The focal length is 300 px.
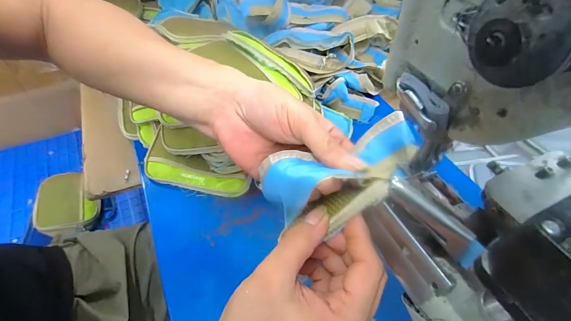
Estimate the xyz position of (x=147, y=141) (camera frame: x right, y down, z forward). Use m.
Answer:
(-0.268, -0.036, 0.577)

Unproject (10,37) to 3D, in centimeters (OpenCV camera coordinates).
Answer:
(-24.8, -11.1, 26.8)

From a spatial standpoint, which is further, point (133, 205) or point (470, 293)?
point (133, 205)

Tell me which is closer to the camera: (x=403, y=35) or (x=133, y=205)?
(x=403, y=35)

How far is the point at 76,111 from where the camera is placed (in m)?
0.99

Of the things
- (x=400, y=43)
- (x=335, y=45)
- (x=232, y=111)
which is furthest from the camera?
(x=335, y=45)

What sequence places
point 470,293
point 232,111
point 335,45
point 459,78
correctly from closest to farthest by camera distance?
point 459,78 < point 470,293 < point 232,111 < point 335,45

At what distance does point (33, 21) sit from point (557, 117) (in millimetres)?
391

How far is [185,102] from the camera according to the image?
0.26 m

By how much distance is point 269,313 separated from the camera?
7.26 inches

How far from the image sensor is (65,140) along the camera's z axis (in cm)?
98.9

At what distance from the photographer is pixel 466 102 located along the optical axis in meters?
0.13

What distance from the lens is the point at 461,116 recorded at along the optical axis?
134 mm

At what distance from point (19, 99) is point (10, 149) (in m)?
0.16

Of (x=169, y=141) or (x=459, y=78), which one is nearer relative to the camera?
(x=459, y=78)

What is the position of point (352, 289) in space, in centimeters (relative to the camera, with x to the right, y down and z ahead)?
(4.3, 8.2, 18.8)

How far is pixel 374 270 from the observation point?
0.634ft

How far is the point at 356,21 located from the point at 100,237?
69.5 cm

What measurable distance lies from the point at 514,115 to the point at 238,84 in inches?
7.65

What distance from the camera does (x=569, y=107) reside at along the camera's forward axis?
0.10 meters

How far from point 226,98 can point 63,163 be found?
3.177ft

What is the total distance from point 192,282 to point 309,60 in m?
0.50

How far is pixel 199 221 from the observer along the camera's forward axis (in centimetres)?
48.9
